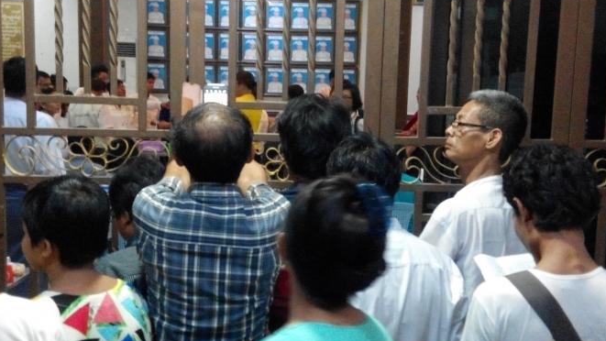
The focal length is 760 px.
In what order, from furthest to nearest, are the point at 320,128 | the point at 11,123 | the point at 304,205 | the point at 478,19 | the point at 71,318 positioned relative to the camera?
the point at 11,123
the point at 478,19
the point at 320,128
the point at 71,318
the point at 304,205

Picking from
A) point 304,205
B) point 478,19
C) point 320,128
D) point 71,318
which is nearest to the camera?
point 304,205

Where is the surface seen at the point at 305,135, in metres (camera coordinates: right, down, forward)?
(0.01, -0.09, 1.97)

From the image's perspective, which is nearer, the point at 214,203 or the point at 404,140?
the point at 214,203

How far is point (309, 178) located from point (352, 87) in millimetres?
2896

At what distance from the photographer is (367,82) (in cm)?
267

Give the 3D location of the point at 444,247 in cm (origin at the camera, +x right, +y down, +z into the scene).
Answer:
(39, 22, 211)

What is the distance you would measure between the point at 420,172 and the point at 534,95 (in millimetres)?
593

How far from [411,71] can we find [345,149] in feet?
16.7

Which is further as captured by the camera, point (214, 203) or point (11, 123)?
point (11, 123)

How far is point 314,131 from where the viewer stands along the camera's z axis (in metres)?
1.97

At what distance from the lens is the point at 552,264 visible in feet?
5.11

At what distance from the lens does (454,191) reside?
2.70 metres

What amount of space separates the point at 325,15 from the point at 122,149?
301 cm

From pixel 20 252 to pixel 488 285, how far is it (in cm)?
200

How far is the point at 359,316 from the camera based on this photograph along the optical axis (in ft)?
3.79

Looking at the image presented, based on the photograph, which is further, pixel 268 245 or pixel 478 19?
pixel 478 19

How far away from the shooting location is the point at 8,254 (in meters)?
2.82

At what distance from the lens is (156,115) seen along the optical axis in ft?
11.9

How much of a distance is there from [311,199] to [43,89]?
12.1 ft

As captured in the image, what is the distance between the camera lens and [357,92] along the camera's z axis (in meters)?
4.41

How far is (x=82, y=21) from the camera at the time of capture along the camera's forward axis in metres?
2.54

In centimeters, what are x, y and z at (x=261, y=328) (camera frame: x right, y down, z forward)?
(-10, 38, 182)
